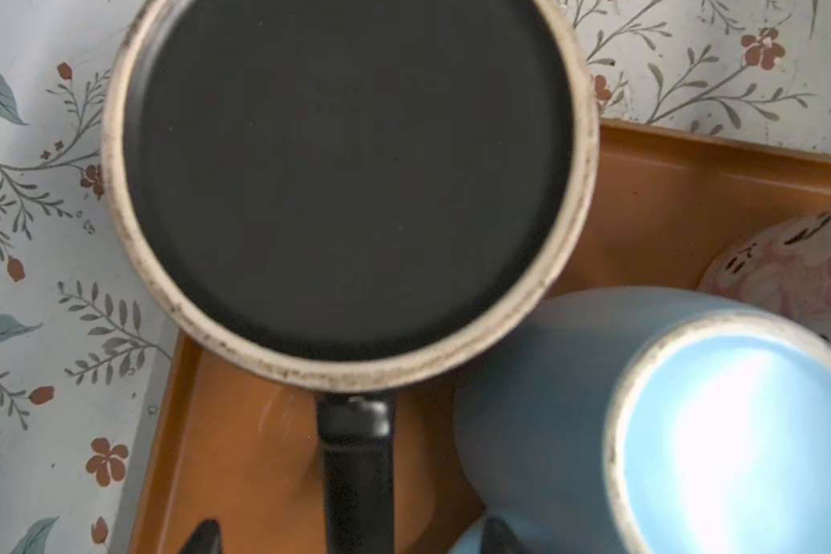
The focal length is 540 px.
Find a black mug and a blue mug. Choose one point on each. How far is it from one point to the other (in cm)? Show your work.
Black mug: at (349, 142), depth ~ 11.3 cm
Blue mug: at (677, 444), depth ~ 10.6 cm
Difference across the image ~ 8.5 cm
Depth difference = 11.3 - 10.6 = 0.7 cm
Total distance = sqrt(difference across the image**2 + depth difference**2) = sqrt(8.5**2 + 0.7**2) = 8.5 cm
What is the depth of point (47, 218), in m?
0.23
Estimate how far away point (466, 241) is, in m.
0.11
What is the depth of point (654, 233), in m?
0.22
